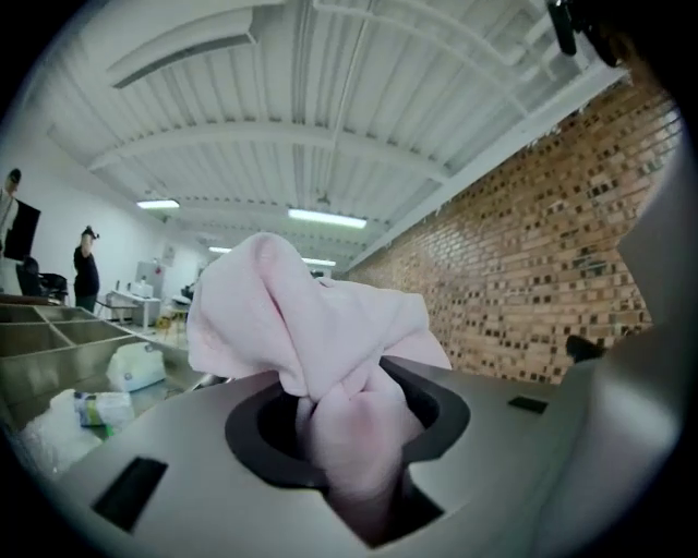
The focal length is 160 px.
Prompt: Can you see whether the spot at pixel 489,267 or the spot at pixel 432,237 is farther from the camera? Tell me briefly.
Response: The spot at pixel 432,237, by depth.

Prompt: depth of the spot at pixel 412,145
Give it in cm. Tell me briefly.
Response: Around 139 centimetres.

Prompt: From where this photo was taken, how far away is the spot at pixel 224,178, in cm? Tell me briefly.
Response: Approximately 199 centimetres.

Prompt: In this picture, how far from the camera is the spot at pixel 352,234, in cm? Answer in a sentence.
Response: The spot at pixel 352,234 sits about 396 centimetres away.

Prompt: Tell me how far it is between the spot at pixel 489,267 and the spot at pixel 412,145. Give it in cm. Tell me briefly.
Response: Looks like 143 centimetres.

Prompt: Estimate, in the real 3D scene, the distance from the spot at pixel 224,178 to the spot at pixel 352,234. Give it in cm. Tell me briefly.
Response: Around 291 centimetres.

Prompt: what depth is the spot at pixel 400,143 at
Give it in cm. Tell me briefly.
Response: Close to 140 centimetres.

